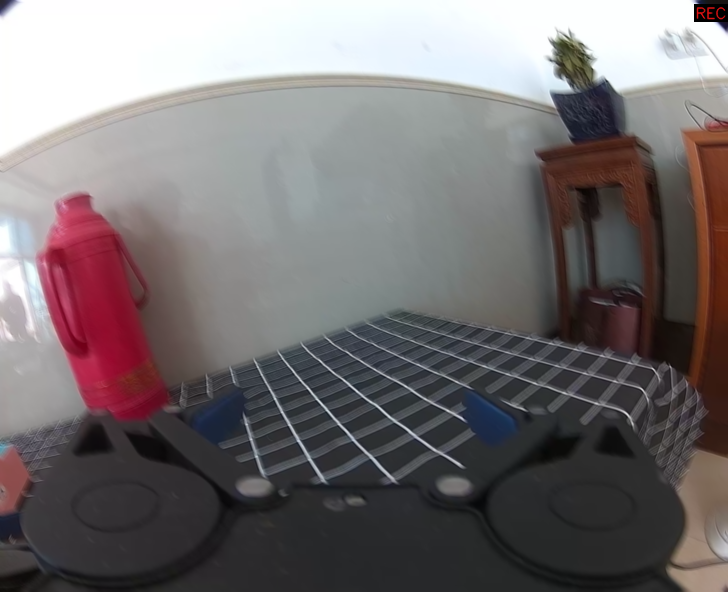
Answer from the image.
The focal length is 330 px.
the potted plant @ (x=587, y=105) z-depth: 59.9 cm
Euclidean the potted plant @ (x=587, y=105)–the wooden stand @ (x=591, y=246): 48.1 cm
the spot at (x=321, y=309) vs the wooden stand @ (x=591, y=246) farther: the wooden stand @ (x=591, y=246)
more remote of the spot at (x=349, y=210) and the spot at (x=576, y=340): the spot at (x=576, y=340)
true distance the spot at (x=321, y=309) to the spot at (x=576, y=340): 71.5 cm
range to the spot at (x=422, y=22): 70.6 cm
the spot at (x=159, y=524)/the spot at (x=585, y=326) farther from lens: the spot at (x=585, y=326)
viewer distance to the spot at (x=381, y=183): 67.9 cm
